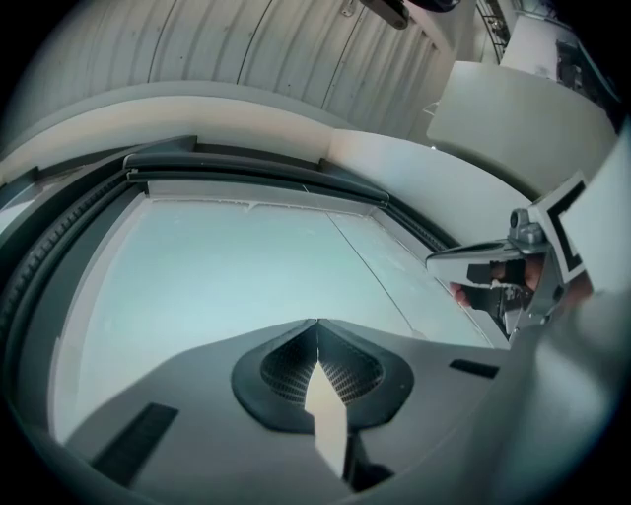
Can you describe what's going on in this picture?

This is a wide, curved view with dark corners, looking across a large pale blue-green panel held in a dark frame. A grey surface with a black fitting sits in front of it, and light ridged panelling rises behind. Nothing is clearly being held or moved.

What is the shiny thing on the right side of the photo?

It looks like a polished, mirror-like metal part that reflects dark and skin-coloured shapes.

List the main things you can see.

A pale blue-green panel, a dark frame, a grey surface with a black fitting, a reflective part, white curved pieces and a ridged wall.

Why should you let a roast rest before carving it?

Resting lets the juices settle so that less runs out when the meat is cut.

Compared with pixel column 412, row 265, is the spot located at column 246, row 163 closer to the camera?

yes

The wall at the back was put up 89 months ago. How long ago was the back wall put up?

89 months ago.

